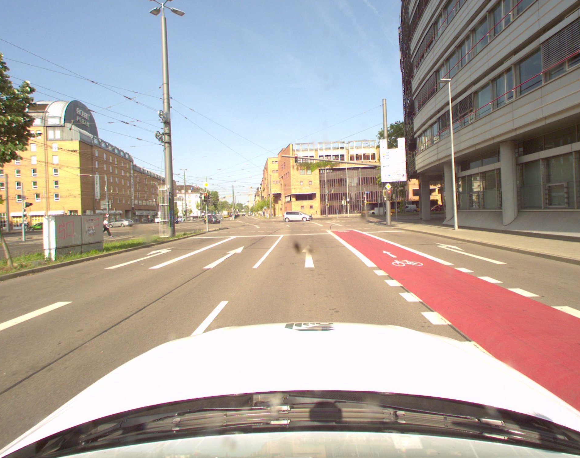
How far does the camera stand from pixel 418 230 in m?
18.0

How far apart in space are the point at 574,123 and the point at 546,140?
4.55ft

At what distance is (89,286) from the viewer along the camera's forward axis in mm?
6472

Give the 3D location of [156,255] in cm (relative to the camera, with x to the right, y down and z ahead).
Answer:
(-472, 93, 1097)

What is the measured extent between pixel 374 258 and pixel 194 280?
5.20m

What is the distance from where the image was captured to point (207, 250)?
12.1 metres

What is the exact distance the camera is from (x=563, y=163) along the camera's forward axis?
11.3m

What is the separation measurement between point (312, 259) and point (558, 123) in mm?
10671

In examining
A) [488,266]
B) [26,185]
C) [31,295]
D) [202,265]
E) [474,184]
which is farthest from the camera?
[26,185]

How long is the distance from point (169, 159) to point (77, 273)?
11235 mm

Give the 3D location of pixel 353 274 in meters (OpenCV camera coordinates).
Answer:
(1.52, 1.06, 6.99)

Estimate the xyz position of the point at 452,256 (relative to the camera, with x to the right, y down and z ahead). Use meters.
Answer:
(5.01, 0.84, 8.89)

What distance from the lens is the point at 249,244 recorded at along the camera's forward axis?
14119 mm

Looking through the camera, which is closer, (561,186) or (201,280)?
(201,280)

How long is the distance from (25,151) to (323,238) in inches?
465

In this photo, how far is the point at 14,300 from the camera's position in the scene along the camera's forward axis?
5.73 m

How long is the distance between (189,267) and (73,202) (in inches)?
2956

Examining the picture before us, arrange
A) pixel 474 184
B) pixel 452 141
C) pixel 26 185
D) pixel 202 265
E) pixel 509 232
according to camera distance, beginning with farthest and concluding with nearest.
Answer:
pixel 26 185, pixel 474 184, pixel 452 141, pixel 509 232, pixel 202 265

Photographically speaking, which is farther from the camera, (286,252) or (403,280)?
(286,252)

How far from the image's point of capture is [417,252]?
9841 mm

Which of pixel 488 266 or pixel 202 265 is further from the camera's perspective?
pixel 202 265

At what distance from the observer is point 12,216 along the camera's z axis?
222 feet

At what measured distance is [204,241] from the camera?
15.9 meters
